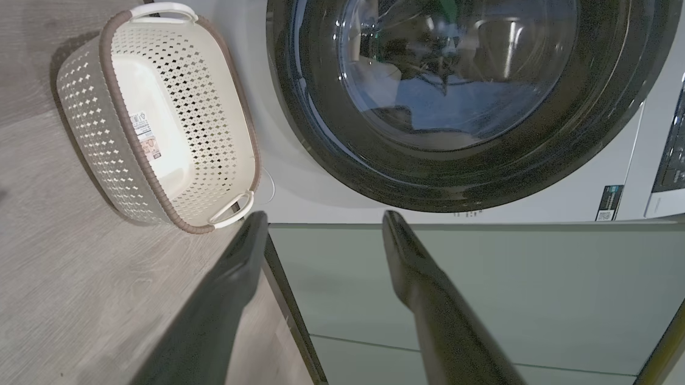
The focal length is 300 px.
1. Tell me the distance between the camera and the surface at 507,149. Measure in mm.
428 mm.
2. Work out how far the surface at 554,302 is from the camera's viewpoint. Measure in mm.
579 mm.
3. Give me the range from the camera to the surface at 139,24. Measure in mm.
340 mm.
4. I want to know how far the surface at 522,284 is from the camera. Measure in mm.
574 mm.
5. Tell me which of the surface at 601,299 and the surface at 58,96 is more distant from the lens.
The surface at 601,299.
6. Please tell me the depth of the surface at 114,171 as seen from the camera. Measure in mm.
359 mm.
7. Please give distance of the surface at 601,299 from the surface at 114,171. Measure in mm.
809 mm.
